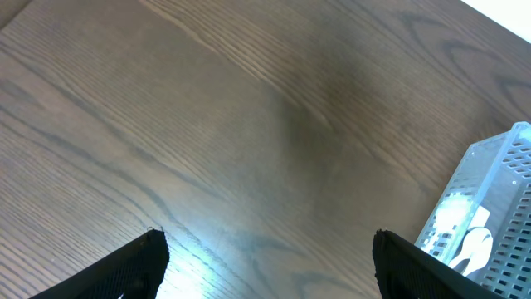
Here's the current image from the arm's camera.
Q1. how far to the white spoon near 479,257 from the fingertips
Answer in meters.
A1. Around 0.443 m, I'd say.

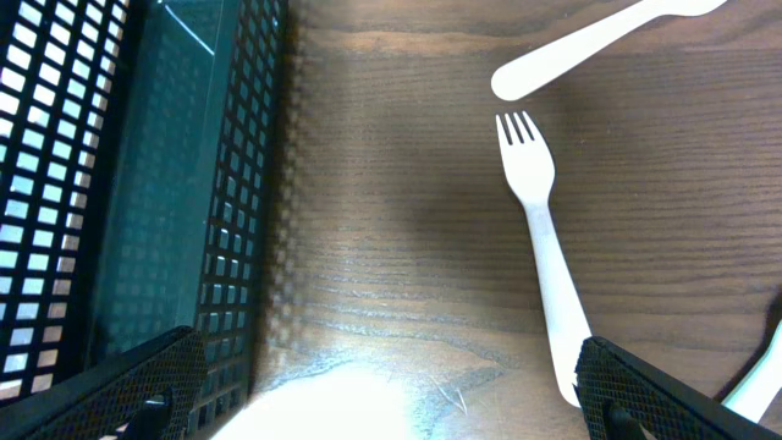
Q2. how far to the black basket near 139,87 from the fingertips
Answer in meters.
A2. Around 0.259 m, I'd say.

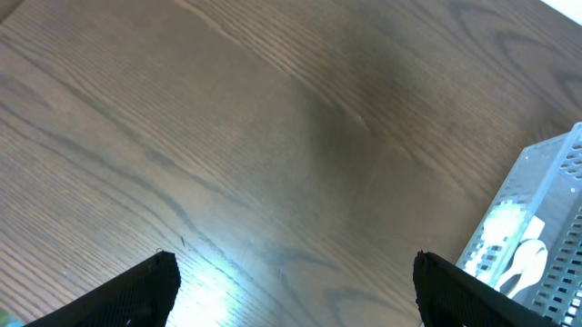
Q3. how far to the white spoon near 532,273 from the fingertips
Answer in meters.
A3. Around 0.442 m, I'd say.

